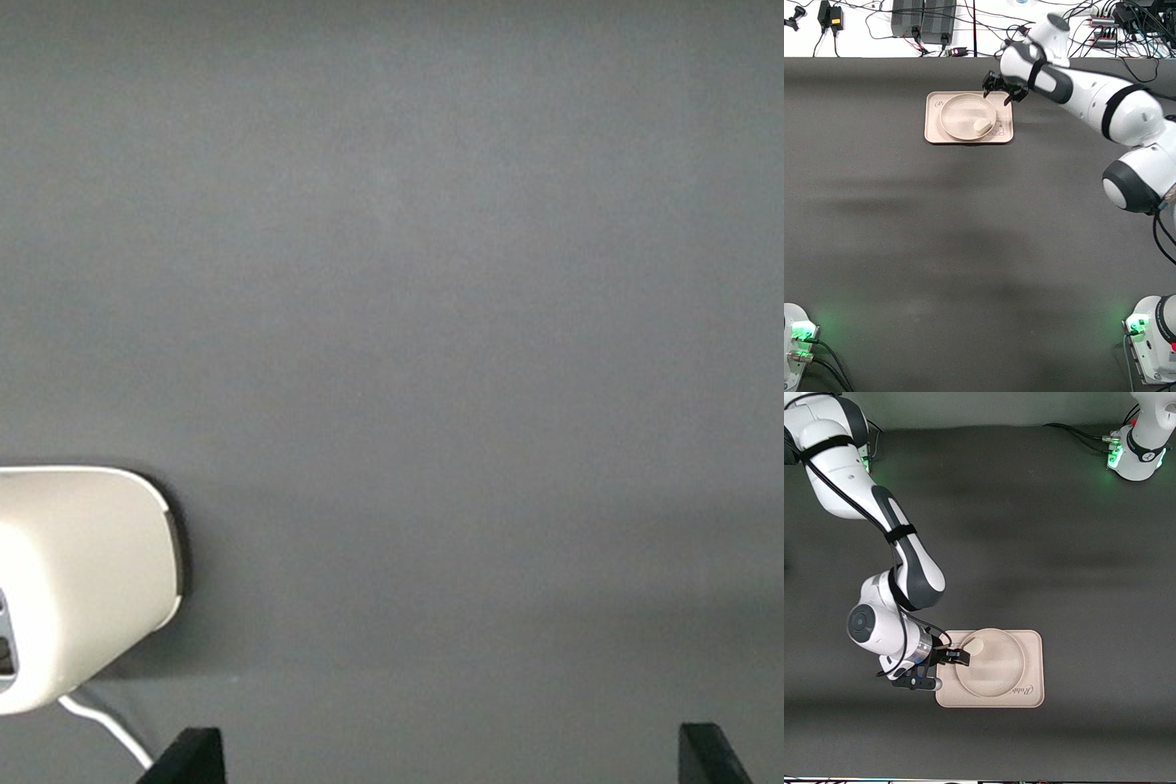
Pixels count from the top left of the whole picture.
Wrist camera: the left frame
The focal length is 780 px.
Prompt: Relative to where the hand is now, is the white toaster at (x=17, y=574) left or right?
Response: left

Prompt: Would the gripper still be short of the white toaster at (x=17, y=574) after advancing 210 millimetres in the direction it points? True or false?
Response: true

